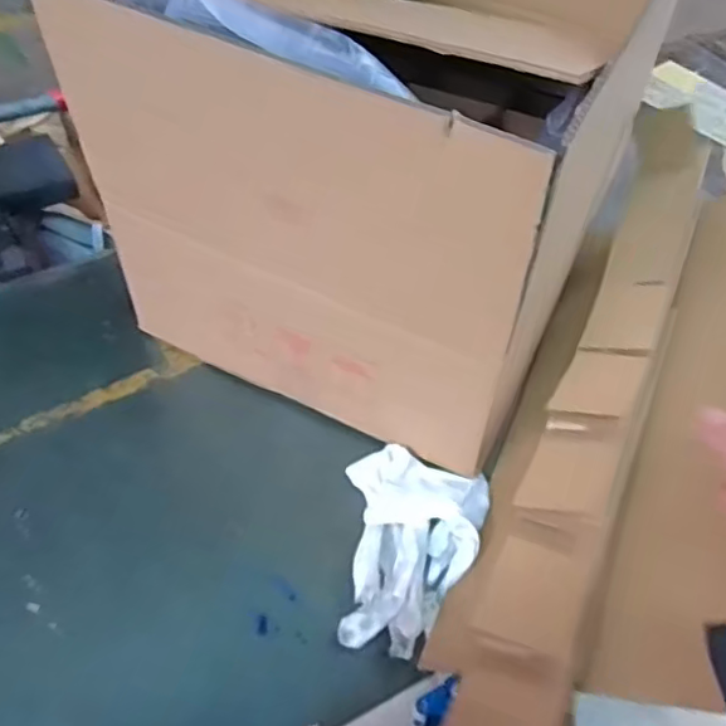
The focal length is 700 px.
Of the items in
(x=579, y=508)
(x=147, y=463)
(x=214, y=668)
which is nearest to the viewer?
(x=579, y=508)

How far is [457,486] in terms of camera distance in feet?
2.142

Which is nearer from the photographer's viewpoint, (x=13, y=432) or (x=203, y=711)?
(x=203, y=711)

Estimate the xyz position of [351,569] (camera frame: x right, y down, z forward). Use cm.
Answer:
(-0.6, 16.9, 61.4)

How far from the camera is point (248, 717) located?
0.569 metres

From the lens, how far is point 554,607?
49.2 centimetres

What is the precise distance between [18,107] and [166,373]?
0.523 m

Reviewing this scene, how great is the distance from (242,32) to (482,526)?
1.445 feet

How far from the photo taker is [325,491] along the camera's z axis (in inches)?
26.12

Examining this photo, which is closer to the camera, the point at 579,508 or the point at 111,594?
the point at 579,508

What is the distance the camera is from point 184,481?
67.7cm

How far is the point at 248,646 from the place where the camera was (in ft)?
1.959

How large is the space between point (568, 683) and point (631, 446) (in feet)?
0.628

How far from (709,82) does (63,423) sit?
3.726 feet

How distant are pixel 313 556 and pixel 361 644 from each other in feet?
0.270

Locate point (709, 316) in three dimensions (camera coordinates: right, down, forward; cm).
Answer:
(35.0, -4.6, 67.2)

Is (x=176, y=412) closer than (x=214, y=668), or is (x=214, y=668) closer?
(x=214, y=668)

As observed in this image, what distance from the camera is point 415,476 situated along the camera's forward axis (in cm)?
66.8

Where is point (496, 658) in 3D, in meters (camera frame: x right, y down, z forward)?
(0.091, 0.195, 0.487)

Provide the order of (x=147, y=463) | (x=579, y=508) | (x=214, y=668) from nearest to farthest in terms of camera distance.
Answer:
(x=579, y=508), (x=214, y=668), (x=147, y=463)

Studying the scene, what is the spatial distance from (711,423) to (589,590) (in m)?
0.171

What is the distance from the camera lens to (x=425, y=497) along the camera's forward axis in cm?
64.5

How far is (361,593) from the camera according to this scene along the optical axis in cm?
60.3
